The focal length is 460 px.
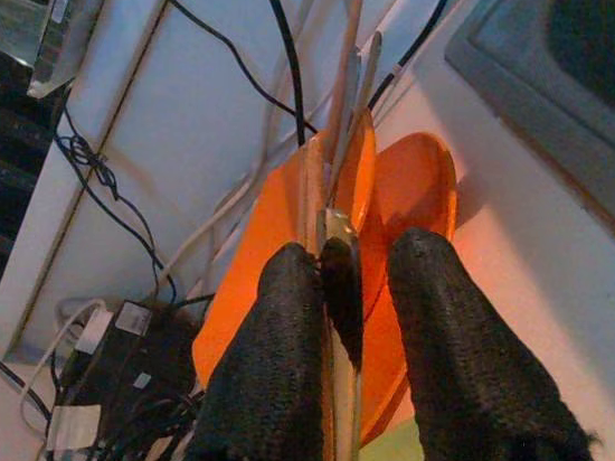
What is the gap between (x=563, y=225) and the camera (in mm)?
173

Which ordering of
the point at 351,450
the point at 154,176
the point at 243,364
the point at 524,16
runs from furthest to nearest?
the point at 154,176, the point at 524,16, the point at 351,450, the point at 243,364

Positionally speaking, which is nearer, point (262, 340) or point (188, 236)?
point (262, 340)

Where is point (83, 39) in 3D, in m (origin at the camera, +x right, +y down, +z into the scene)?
(-0.179, -0.152, 0.364)

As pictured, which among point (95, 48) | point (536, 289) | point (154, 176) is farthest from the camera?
point (154, 176)

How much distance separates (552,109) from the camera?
0.689 ft

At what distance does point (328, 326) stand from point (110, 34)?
1.223ft

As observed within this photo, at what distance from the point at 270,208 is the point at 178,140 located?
0.469 ft

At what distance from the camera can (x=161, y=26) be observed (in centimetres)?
37.9

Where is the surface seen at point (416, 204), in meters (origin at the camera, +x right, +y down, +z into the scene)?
(0.062, -0.015, 0.255)

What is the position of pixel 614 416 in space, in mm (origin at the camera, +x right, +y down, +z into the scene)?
(89, 54, 126)

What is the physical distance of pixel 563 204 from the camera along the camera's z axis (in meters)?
0.18

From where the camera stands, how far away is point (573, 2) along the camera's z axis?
0.26 metres

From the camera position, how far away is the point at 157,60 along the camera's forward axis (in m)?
0.40

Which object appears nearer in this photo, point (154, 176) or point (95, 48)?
point (95, 48)

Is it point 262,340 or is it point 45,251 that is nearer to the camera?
point 262,340

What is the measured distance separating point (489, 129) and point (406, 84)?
0.14 metres

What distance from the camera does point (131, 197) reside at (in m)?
0.48

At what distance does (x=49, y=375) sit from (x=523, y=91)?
0.62 m

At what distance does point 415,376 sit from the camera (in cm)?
8.0

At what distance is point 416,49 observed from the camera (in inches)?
14.94

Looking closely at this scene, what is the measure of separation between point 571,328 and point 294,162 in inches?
8.84

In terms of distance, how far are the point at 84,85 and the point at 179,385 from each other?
305mm
